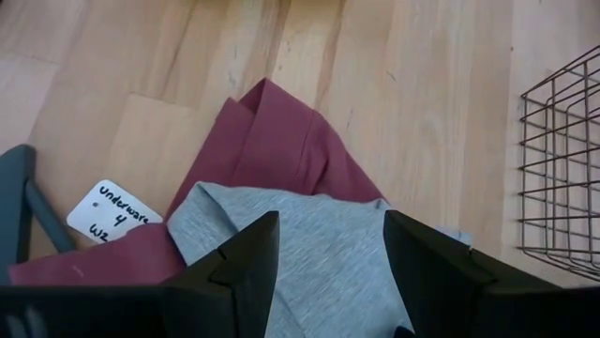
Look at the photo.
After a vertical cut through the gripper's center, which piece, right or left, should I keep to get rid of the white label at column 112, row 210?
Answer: right
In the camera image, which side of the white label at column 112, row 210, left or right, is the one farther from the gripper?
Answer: left
